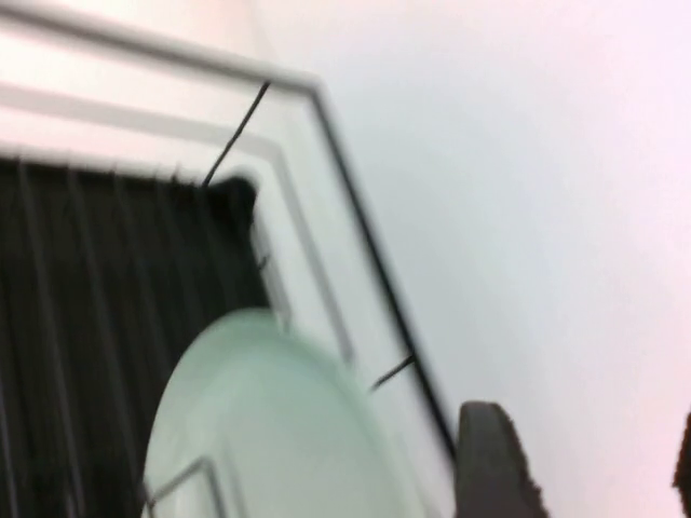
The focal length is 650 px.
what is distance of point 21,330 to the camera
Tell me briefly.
Approximately 349 mm.

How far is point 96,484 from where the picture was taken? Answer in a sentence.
It's 329 mm away.

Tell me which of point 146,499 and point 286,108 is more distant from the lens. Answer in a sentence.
The farther one is point 286,108.

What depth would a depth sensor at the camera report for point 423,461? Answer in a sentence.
The camera is 448 mm from point 423,461.

